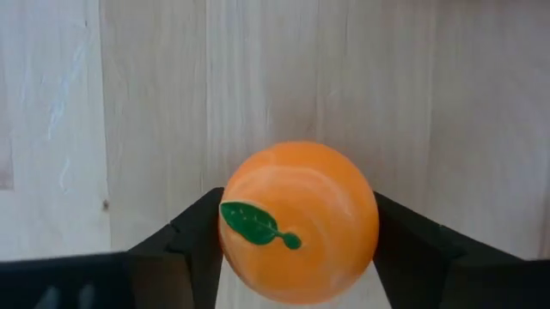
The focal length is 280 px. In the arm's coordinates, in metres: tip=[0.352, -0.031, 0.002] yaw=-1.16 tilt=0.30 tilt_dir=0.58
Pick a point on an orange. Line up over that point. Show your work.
Orange: pixel (298, 211)
Spot straight below the gripper: (303, 205)
Gap right in the picture ≈ -0.003 m
Gap up in the picture ≈ 0.007 m, after correcting for the viewing angle (in raw pixels, the point is below the landing spot)
Picture right, in the arm's axes = (cos(yaw), sin(yaw)) = (cos(-1.16), sin(-1.16)) = (0.399, -0.917)
Picture up, in the arm's axes = (-sin(yaw), cos(yaw)) = (0.917, 0.399)
Move = gap right * picture right + gap up * picture up = -0.003 * (0.399, -0.917) + 0.007 * (0.917, 0.399) = (0.005, 0.006) m
New position = tip + move = (0.352, -0.031) + (0.005, 0.006) = (0.357, -0.025) m
Distance to move = sqrt(0.005^2 + 0.006^2) = 0.008 m
Already lined up (within 0.02 m)? 0.008 < 0.02, so yes
